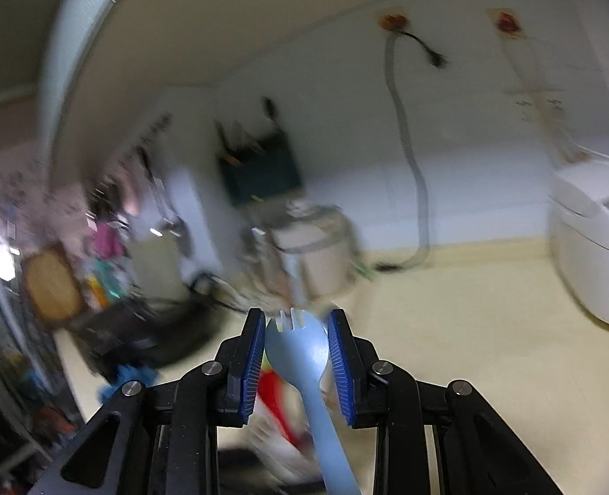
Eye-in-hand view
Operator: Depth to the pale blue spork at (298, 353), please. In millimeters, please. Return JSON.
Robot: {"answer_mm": 114}
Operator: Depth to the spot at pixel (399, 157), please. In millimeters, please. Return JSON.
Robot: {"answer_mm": 570}
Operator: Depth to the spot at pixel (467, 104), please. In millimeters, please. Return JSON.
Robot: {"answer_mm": 441}
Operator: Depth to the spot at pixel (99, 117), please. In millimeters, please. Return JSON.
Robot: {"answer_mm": 581}
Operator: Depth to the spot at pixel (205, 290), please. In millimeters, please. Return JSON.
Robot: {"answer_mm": 609}
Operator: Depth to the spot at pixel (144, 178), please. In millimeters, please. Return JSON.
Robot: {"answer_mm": 810}
